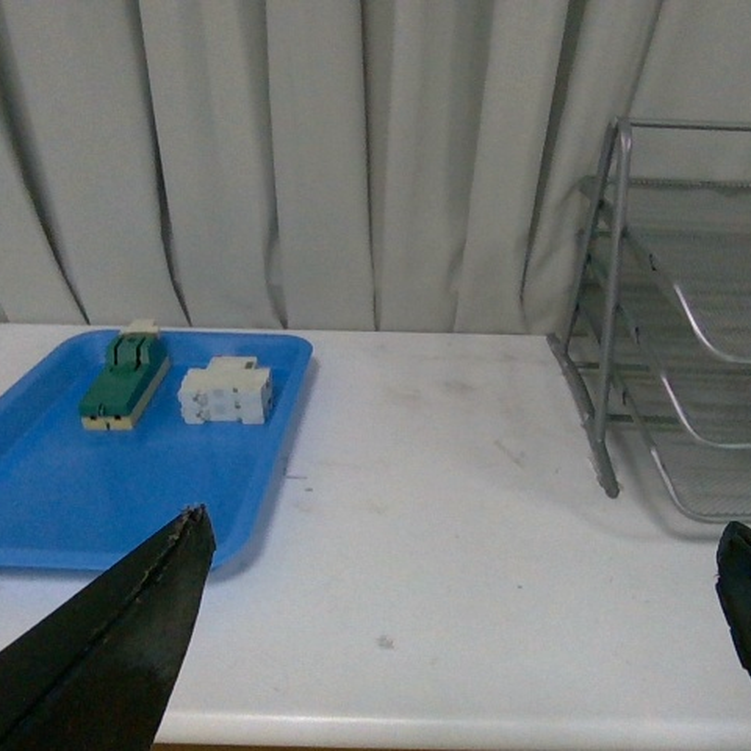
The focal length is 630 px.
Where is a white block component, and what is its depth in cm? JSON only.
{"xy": [230, 390], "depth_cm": 56.8}
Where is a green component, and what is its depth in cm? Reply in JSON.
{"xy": [136, 355], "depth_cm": 61.5}
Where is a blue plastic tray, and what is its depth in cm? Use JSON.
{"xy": [32, 492], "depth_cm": 50.6}
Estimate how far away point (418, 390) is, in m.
0.643
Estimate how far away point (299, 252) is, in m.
0.693
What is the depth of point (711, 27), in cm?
56.9
